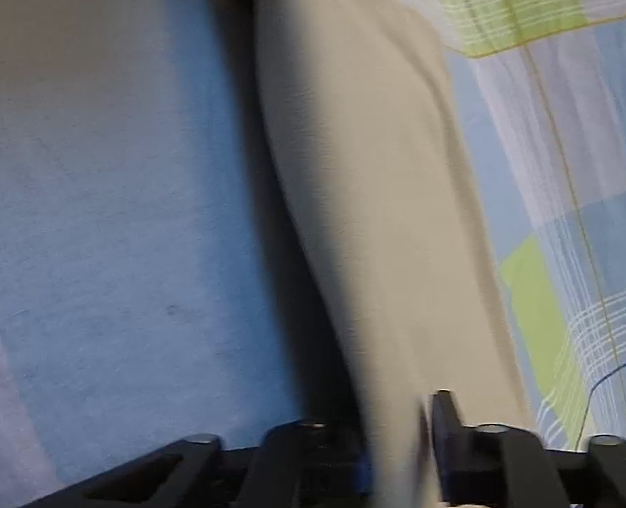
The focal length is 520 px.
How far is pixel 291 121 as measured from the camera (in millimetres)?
132

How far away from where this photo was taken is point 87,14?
4.94 inches

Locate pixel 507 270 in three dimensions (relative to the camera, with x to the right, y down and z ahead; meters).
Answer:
(0.131, 0.011, 0.334)

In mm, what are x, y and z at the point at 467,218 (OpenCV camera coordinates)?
(73, -18, 241)

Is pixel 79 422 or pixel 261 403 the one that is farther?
pixel 261 403

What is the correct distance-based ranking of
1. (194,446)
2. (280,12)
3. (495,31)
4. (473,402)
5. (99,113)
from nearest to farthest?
(194,446) < (99,113) < (280,12) < (473,402) < (495,31)

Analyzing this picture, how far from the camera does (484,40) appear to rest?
0.459 metres

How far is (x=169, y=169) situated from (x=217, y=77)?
0.041 meters

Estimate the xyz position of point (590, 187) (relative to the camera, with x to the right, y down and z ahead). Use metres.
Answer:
(0.270, -0.070, 0.458)

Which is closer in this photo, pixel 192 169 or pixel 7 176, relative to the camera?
pixel 7 176

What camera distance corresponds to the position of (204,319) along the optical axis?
0.127m

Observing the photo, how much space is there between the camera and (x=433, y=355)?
0.527ft

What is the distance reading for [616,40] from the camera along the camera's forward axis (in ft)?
1.377

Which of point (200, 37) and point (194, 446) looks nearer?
point (194, 446)

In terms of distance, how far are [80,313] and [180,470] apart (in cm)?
4.5

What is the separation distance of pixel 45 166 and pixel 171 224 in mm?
36

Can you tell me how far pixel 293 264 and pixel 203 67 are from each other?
6.7 centimetres

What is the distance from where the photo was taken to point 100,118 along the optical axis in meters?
0.122

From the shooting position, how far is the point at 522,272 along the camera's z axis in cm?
36.3

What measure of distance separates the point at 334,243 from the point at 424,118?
12.7cm

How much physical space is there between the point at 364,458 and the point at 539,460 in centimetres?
3.3

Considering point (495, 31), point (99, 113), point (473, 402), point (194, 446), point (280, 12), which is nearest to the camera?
point (194, 446)

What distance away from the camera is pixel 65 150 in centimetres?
11.3
